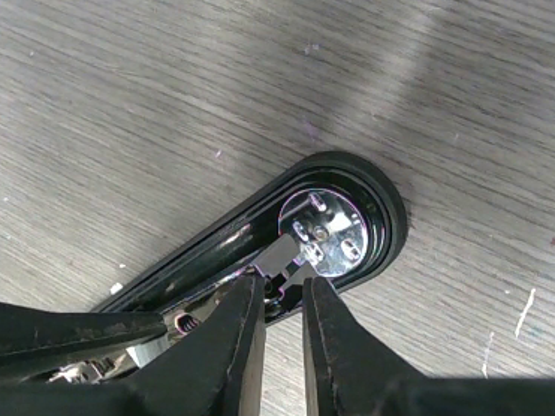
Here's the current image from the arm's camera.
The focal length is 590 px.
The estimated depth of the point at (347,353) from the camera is 91 mm.
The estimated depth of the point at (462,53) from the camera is 149 mm.
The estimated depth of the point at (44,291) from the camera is 261 mm.
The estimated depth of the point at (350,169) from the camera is 167 mm.
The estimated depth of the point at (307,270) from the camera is 175 mm.
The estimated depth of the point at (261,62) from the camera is 174 mm.
